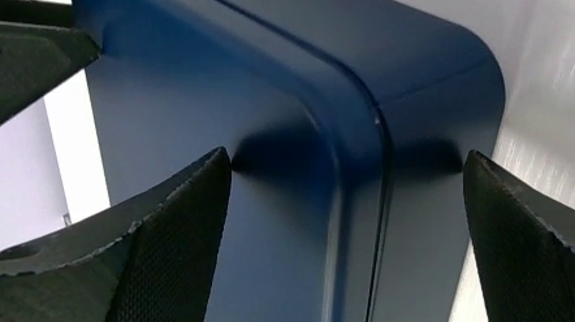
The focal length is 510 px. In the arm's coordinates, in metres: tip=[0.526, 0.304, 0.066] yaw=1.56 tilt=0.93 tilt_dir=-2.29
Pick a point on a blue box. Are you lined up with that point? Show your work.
Blue box: at (349, 100)
Where the gripper would land, going straight down: (346, 158)
Offset right in the picture ~ 0.017 m
Offset up in the picture ~ 0.025 m
Picture right, in the arm's axes = (cos(yaw), sin(yaw)) = (cos(1.56), sin(1.56)) = (0.011, 1.000)
Picture up, in the arm's axes = (-sin(yaw), cos(yaw)) = (-1.000, 0.011)
Move = offset right * picture right + offset up * picture up = 0.017 * (0.011, 1.000) + 0.025 * (-1.000, 0.011) = (-0.025, 0.017) m
Target = tip + move = (0.526, 0.304) + (-0.025, 0.017) = (0.501, 0.321) m
Distance to move = sqrt((-0.025)**2 + 0.017**2) = 0.030 m
Lined up (within 0.02 m)? 0.030 >= 0.02, so no
